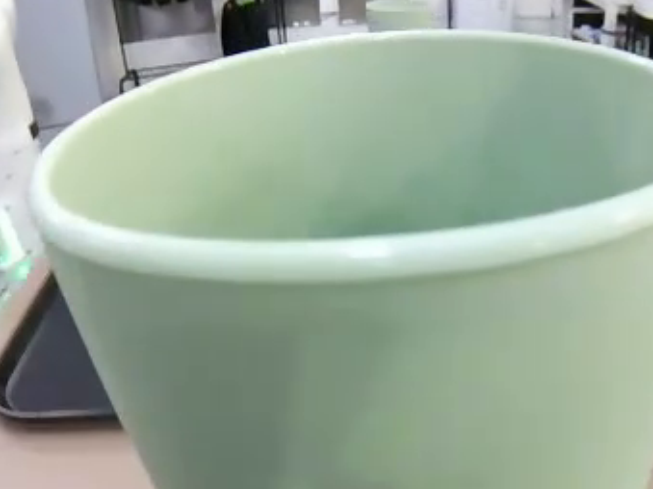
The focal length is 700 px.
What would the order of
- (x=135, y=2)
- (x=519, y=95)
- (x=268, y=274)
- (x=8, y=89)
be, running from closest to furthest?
1. (x=268, y=274)
2. (x=519, y=95)
3. (x=8, y=89)
4. (x=135, y=2)

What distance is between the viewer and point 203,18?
4.374 meters

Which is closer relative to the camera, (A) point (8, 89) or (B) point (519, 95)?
(B) point (519, 95)

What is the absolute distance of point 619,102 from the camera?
0.301 feet

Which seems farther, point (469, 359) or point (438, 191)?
point (438, 191)

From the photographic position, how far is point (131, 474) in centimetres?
40.0

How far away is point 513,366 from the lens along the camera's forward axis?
54 mm

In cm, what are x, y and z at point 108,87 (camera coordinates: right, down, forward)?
(-136.3, -99.9, 415.3)

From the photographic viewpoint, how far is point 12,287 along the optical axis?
0.913 m

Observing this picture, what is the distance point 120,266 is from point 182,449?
22mm

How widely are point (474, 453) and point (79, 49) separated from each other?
4.291m

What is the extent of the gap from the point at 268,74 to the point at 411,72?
23mm

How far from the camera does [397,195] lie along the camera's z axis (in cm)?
11.9

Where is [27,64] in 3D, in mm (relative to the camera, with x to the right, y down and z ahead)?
(-1846, -1145, 3955)

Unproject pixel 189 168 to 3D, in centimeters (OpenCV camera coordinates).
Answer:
(-2.1, -1.2, 10.5)

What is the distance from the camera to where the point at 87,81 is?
13.104ft

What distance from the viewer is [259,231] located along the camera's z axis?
0.379 feet

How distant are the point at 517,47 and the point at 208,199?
0.176ft

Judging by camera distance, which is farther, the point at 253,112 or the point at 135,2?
the point at 135,2

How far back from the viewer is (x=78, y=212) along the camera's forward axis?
3.21 inches

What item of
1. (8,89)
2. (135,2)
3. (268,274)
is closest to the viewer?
(268,274)

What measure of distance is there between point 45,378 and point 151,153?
0.447 meters

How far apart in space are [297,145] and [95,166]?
0.037 m
